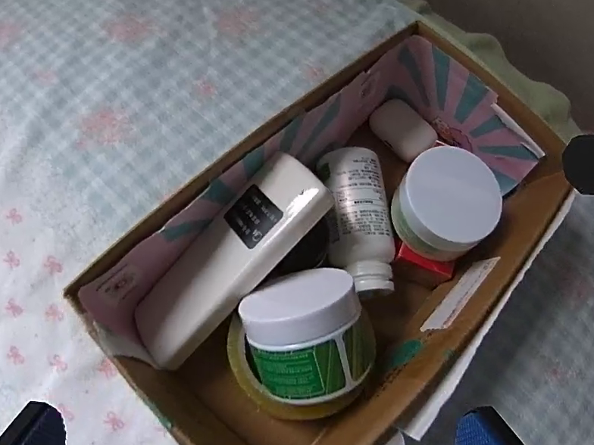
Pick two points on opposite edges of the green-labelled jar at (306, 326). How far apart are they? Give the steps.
Actual span ≈ 7.8 cm
Endpoints: (295, 273), (322, 404)
Span in pixels = √((322 − 295)² + (404 − 273)²) = 134 px
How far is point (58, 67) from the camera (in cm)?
40.0
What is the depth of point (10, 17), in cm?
42.3
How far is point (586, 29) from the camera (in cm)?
43.9
